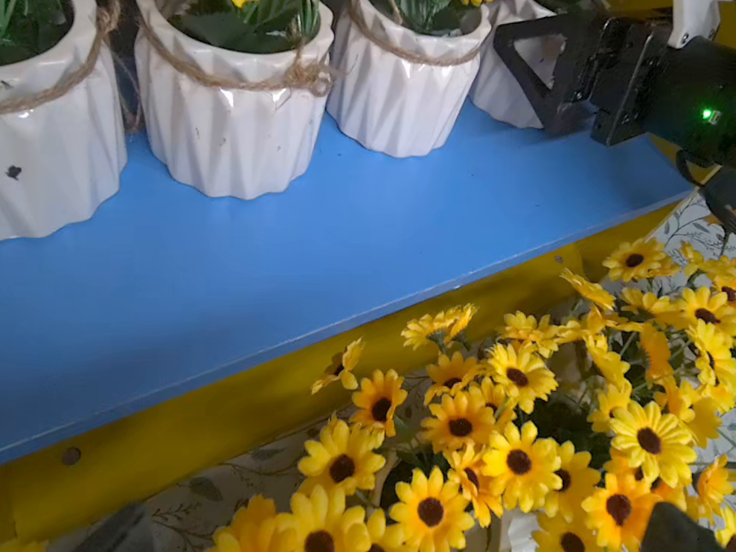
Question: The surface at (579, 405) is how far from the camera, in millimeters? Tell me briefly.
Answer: The surface at (579, 405) appears at a camera distance of 302 millimeters.

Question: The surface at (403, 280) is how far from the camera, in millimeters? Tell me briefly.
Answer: The surface at (403, 280) appears at a camera distance of 266 millimeters.

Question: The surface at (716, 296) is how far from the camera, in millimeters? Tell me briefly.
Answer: The surface at (716, 296) appears at a camera distance of 296 millimeters.

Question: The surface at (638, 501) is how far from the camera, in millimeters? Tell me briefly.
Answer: The surface at (638, 501) appears at a camera distance of 233 millimeters.

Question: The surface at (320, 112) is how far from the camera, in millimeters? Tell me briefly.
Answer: The surface at (320, 112) appears at a camera distance of 255 millimeters.

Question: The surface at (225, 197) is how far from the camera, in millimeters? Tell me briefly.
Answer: The surface at (225, 197) appears at a camera distance of 267 millimeters.

